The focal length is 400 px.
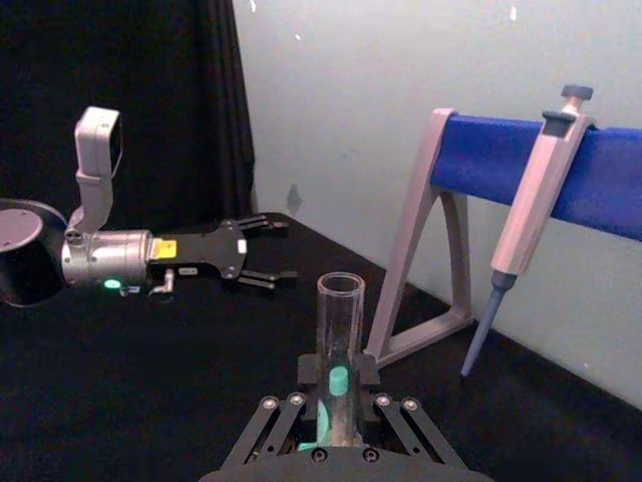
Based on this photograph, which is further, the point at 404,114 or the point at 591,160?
the point at 404,114

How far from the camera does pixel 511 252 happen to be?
0.938 ft

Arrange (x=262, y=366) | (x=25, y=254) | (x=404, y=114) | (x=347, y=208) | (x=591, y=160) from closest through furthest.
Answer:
(x=591, y=160), (x=25, y=254), (x=262, y=366), (x=404, y=114), (x=347, y=208)

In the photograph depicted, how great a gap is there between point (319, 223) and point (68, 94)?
573 mm

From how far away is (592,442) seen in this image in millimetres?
342

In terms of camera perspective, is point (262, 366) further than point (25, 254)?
Yes

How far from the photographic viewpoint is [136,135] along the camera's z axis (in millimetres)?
887

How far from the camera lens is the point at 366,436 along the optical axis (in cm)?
13.5

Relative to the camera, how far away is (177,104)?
915mm

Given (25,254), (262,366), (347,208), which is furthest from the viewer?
(347,208)

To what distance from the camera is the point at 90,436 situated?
0.347m

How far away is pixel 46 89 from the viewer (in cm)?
77.5

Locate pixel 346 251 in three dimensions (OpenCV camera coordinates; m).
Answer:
(0.052, 0.019, 0.728)

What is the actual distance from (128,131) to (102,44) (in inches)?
6.87

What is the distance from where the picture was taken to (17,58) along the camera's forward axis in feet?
2.422

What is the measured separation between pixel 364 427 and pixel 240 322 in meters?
0.398

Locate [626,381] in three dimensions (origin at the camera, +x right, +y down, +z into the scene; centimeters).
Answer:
(30.5, 13.9, 38.8)

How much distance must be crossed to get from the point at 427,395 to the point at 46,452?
1.141 feet

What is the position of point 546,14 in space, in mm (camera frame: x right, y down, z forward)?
(217, -216, 373)

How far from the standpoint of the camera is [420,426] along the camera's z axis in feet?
0.412

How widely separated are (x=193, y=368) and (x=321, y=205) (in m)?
0.440

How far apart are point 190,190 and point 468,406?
0.822m

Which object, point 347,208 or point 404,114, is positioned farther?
point 347,208
